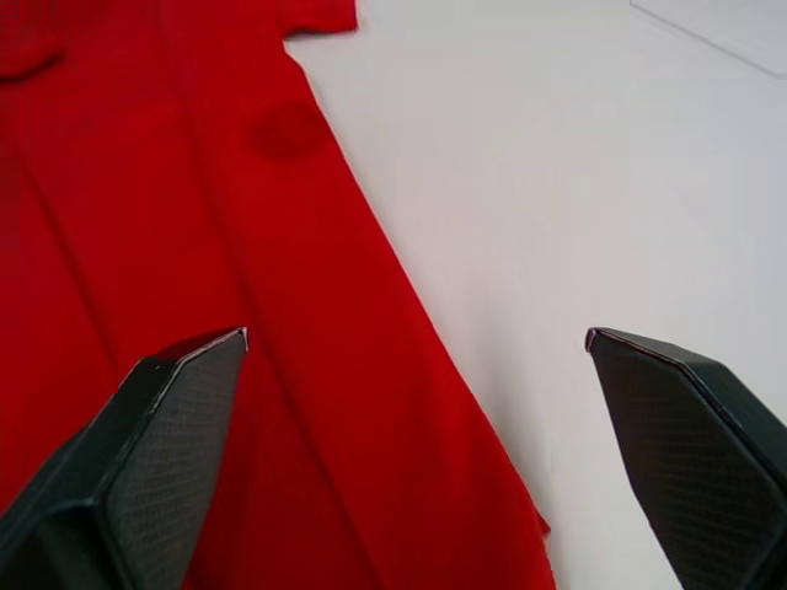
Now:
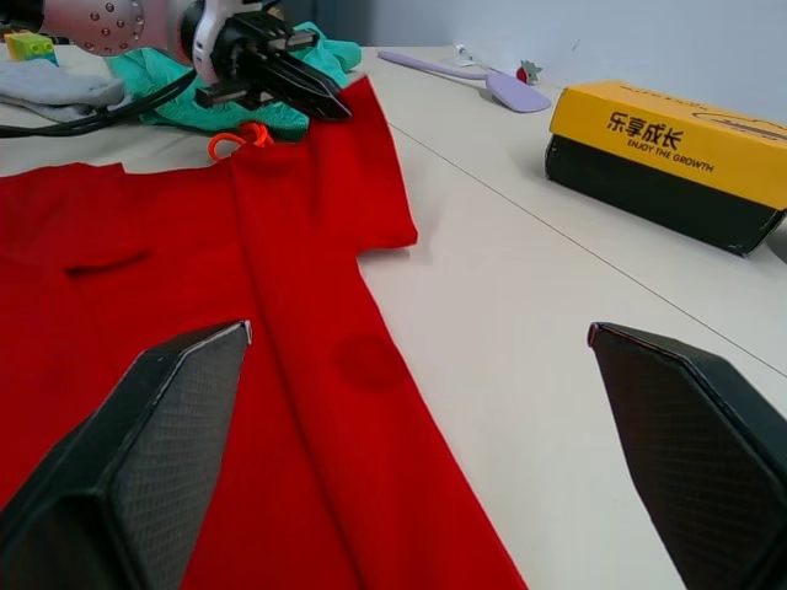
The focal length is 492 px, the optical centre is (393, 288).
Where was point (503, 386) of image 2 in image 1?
[441, 142]
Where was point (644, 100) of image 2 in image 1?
out of view
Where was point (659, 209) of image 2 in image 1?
out of view
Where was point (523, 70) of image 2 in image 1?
out of view
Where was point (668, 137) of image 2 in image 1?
out of view
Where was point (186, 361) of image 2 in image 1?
on the gripper
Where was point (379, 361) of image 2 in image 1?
[301, 132]
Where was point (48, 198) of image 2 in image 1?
out of view
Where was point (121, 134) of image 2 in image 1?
out of view
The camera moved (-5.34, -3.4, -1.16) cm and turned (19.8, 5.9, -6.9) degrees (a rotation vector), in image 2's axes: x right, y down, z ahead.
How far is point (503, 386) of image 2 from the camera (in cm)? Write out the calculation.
Match in image 1: (441, 142)
Lens distortion: small
Corrected for the turn = (441, 142) rotated by (-19.8, -5.9, 6.9) degrees = (395, 320)
Shift in x = 395 − 503 = -108 px
Pixels from centre = 395 − 393 = 2 px
Depth = (focal length × move right − pixels from centre × move ahead) ÷ shift = (492 × (-5.34) − 2 × (-1.16)) ÷ (-108) = (-2627.28 − (-2.32)) ÷ (-108) = -2624.96 ÷ (-108) = 24.3 cm
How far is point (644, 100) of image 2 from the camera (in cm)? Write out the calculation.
Match in image 1: out of view, so can't triangulate
Estimated depth ≈ 44.6 cm
